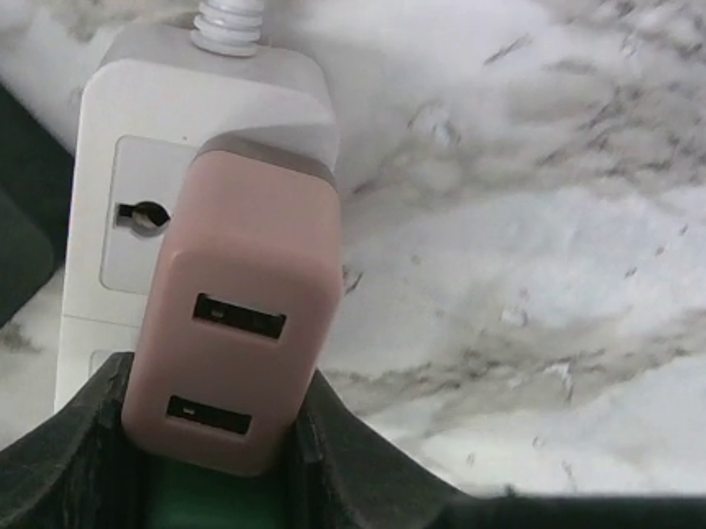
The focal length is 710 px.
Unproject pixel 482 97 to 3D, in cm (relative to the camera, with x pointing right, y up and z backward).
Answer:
(2.7, 3.6, -16.0)

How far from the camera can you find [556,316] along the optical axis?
7.15 inches

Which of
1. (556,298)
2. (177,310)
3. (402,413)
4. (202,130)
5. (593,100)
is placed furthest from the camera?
(402,413)

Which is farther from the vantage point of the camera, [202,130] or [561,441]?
[561,441]

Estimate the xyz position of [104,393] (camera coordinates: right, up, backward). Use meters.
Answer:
(-0.040, -0.021, -0.110)

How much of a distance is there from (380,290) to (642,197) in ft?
0.205

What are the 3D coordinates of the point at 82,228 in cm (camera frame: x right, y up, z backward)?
(-5.2, 0.7, -13.2)

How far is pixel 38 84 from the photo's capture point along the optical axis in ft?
0.563

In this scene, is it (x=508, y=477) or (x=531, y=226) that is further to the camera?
(x=508, y=477)

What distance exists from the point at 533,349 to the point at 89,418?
0.121 m

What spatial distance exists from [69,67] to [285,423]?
0.113 m

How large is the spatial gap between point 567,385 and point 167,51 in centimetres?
12.9

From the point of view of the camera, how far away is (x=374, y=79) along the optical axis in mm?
161

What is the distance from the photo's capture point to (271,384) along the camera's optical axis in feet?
0.338

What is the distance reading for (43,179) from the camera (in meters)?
0.163

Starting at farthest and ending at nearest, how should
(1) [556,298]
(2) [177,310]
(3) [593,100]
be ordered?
(1) [556,298] > (3) [593,100] > (2) [177,310]

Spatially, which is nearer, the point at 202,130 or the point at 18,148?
the point at 202,130

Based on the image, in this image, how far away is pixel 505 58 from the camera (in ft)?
0.511

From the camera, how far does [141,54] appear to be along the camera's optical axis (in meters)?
0.120

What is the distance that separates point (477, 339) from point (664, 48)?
7.8cm

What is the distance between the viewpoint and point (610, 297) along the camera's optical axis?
17.7 cm

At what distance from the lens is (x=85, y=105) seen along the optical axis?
0.121 m

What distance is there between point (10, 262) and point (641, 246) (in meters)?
0.147
